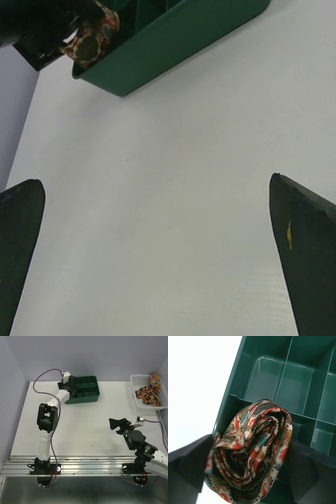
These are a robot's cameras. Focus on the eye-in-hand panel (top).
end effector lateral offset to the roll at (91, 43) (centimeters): 9.9 left
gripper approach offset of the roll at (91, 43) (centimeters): 36.0
